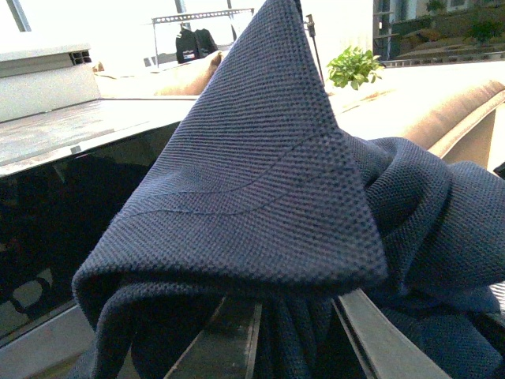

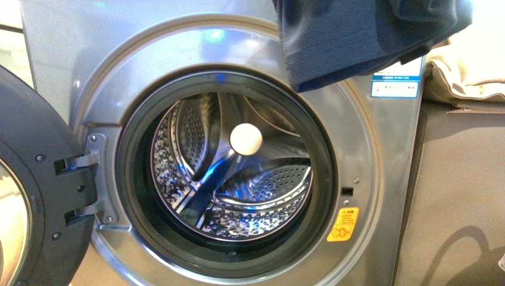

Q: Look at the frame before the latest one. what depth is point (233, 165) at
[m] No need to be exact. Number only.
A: 0.07
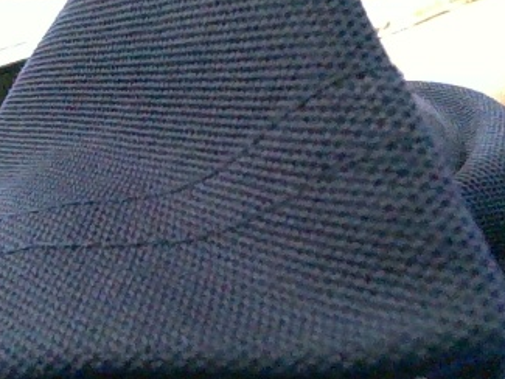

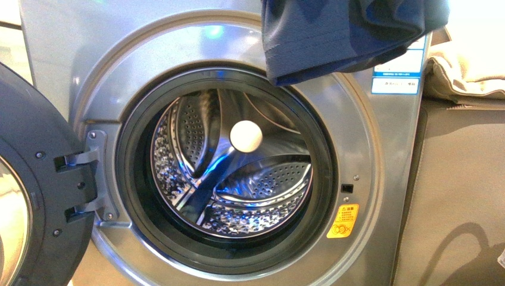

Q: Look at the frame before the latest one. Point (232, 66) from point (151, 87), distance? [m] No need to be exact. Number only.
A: 0.01
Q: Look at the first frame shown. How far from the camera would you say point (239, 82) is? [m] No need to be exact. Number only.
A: 0.07
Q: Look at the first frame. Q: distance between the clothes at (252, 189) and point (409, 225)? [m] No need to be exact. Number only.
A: 0.05
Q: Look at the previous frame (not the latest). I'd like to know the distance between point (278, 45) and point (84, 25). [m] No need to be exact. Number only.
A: 0.03
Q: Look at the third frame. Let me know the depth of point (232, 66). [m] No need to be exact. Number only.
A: 0.06
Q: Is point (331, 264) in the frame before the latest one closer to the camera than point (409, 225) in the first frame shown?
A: Yes.
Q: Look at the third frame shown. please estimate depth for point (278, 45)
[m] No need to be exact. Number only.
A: 0.06
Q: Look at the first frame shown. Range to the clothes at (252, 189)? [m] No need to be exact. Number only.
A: 0.06
